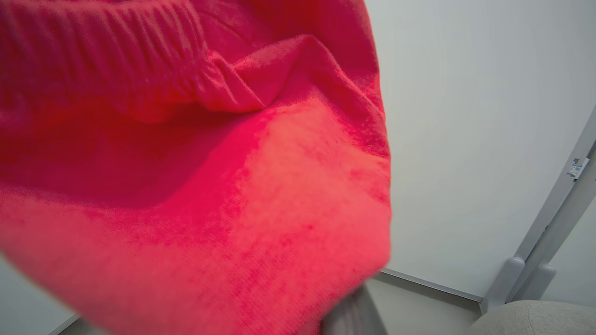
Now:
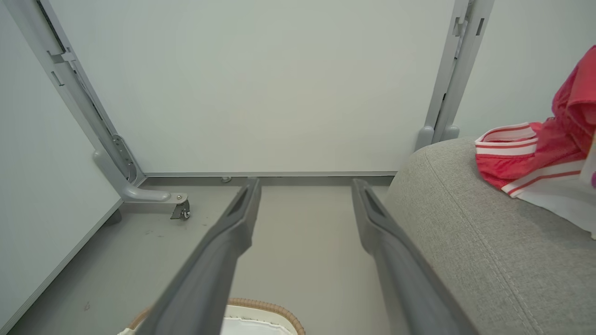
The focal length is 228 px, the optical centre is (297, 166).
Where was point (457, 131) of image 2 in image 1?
[553, 272]
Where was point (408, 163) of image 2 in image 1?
[503, 317]
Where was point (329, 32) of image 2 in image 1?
[428, 139]
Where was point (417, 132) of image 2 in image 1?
[504, 261]
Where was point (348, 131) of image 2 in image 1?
[423, 235]
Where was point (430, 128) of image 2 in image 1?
[521, 261]
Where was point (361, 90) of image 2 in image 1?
[448, 200]
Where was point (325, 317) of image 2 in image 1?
out of view
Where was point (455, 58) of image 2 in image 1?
[566, 196]
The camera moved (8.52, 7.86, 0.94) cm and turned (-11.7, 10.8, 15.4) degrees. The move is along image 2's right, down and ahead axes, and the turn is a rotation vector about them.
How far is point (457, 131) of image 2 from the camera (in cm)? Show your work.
In image 1: (553, 272)
Lens distortion: too large to triangulate
Depth by eye ≈ 62.6 cm
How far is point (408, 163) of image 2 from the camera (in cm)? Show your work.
In image 1: (503, 317)
Lens distortion: too large to triangulate
Depth by eye ≈ 41.2 cm
